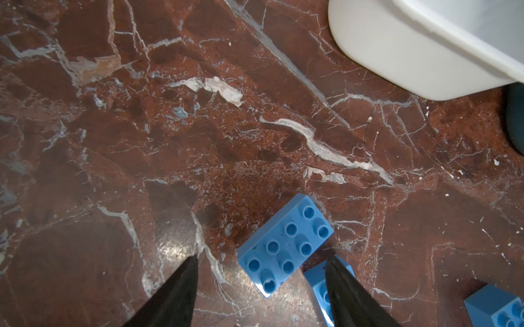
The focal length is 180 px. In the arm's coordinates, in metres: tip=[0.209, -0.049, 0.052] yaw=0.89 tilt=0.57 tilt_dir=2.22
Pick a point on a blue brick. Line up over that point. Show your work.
Blue brick: pixel (275, 251)
Where the gripper would land: (252, 248)
Error right in the image: about 0.014 m
Error up in the image: about -0.001 m
Image right, in the arm's axes = (cos(yaw), sin(yaw)) = (cos(0.89), sin(0.89)) = (0.629, 0.777)
Image up, in the arm's axes = (-sin(yaw), cos(yaw)) = (-0.777, 0.629)
Move = error right * image right + error up * image up = 0.014 * (0.629, 0.777) + (-0.001) * (-0.777, 0.629) = (0.010, 0.010) m
Goal = tip + move = (0.209, -0.049) + (0.010, 0.010) = (0.219, -0.039) m
Length of the move = sqrt(0.010^2 + 0.010^2) = 0.014 m
Already lined up (within 0.02 m)? 0.014 < 0.02, so yes
